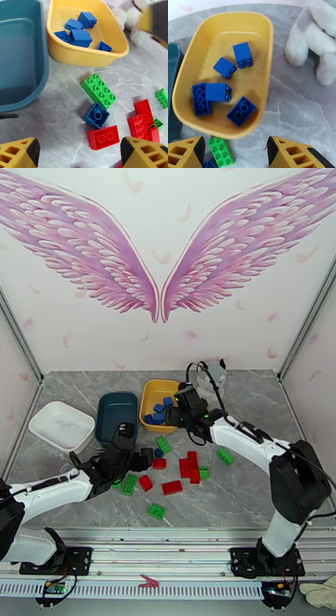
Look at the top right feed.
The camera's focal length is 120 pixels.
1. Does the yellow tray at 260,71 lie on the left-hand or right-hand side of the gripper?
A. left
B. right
B. right
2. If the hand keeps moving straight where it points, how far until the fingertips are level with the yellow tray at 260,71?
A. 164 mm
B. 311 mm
A. 164 mm
